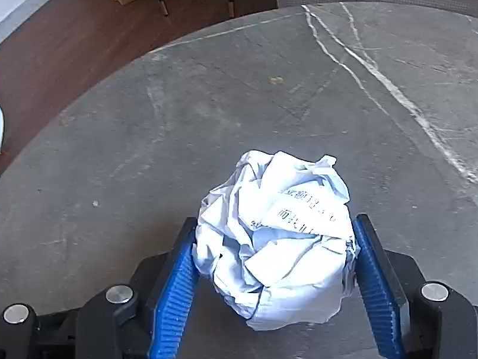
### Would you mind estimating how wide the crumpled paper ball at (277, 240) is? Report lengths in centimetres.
Approximately 5 cm

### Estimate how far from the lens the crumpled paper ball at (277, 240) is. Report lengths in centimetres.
Approximately 10 cm

